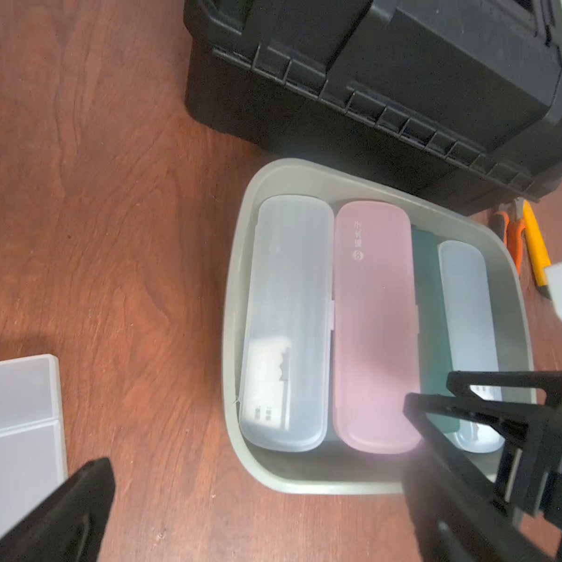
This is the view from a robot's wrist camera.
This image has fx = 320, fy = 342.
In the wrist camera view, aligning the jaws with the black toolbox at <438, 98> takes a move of fifteen centimetres right and ten centimetres up.
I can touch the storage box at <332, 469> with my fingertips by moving six centimetres right, fifteen centimetres down and ten centimetres forward.
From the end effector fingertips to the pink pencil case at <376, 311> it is twenty-three centimetres.
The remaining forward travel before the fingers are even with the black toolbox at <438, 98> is twenty-four centimetres.
